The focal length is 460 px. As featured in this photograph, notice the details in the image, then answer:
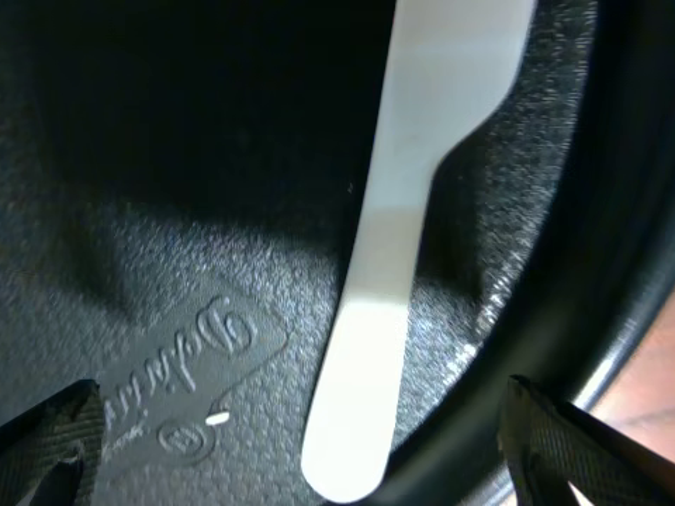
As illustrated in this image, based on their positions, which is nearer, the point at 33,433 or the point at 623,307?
the point at 33,433

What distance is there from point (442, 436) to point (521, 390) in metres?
0.039

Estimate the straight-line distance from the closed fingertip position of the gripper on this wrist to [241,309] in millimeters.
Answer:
28

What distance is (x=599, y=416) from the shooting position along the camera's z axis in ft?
0.412

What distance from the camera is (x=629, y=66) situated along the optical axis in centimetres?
8.8

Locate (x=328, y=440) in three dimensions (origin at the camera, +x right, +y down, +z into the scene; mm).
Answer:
(-3, 51, 124)

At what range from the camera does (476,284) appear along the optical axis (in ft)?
0.340

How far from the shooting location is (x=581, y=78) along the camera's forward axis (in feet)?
0.287

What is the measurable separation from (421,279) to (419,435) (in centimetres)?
4.7

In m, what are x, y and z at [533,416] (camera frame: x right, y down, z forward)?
(0.035, 0.029, 0.084)

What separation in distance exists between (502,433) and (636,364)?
0.046 m

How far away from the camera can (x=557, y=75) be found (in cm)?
8.7

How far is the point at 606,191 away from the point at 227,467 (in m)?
0.118

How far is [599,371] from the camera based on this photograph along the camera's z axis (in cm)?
11.0

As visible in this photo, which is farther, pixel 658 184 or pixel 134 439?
pixel 134 439

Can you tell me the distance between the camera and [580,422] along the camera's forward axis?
78mm

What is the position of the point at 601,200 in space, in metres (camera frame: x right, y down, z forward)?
(0.054, -0.011, 0.097)

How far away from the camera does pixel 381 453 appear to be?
12.5cm

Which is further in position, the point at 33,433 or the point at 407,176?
the point at 407,176

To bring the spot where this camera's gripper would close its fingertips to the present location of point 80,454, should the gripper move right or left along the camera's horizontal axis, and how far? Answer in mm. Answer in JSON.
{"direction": "left", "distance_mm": 40}

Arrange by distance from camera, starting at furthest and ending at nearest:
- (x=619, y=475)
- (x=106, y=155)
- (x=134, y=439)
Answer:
(x=134, y=439)
(x=106, y=155)
(x=619, y=475)

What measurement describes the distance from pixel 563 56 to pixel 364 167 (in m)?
0.041

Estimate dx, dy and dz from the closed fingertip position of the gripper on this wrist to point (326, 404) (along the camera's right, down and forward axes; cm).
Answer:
(0.5, 0.5, 2.4)

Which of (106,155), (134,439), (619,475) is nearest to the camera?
(619,475)

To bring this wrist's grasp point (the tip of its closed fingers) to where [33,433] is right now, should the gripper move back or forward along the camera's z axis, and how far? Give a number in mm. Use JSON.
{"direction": "back", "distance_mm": 25}

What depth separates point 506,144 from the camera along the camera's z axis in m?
0.091

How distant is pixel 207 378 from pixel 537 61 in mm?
102
